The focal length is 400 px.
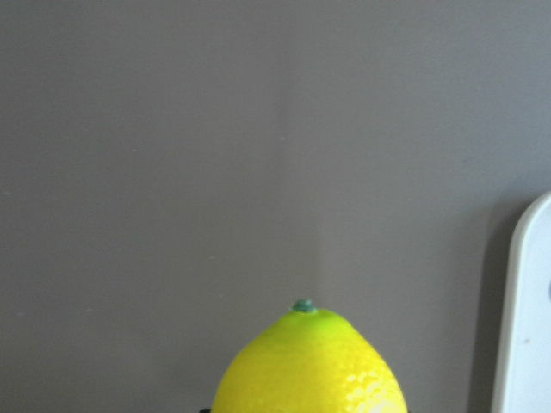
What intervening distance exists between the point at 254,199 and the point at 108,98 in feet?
0.248

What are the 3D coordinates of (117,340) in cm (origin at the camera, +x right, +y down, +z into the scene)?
(-6.9, 5.7, 17.3)

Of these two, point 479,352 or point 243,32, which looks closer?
point 243,32

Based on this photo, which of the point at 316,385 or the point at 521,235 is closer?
the point at 316,385

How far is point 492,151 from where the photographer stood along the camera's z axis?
0.196m

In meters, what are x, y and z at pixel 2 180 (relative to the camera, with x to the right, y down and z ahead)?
(-0.114, -0.012, 0.166)

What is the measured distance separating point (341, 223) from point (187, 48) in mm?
104

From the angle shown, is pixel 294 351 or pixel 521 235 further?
pixel 521 235

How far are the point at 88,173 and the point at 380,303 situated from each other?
0.143 metres

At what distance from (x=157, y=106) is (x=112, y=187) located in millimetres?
40

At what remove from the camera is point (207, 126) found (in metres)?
0.177

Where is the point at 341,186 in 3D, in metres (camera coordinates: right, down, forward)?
(0.030, -0.010, 0.185)

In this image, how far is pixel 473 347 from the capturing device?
0.198 metres

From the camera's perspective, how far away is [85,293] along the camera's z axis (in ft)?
0.562

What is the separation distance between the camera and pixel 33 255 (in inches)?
6.63

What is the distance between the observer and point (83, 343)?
171 millimetres

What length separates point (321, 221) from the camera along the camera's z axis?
0.184 m

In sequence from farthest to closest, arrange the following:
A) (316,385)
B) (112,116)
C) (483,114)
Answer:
(483,114) > (112,116) > (316,385)

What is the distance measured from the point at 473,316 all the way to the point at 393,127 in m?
0.101

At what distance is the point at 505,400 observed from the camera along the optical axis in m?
0.197

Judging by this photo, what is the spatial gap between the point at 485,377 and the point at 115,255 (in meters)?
0.187

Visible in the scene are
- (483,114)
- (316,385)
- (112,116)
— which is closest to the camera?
(316,385)

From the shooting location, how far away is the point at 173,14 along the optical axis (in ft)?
0.571
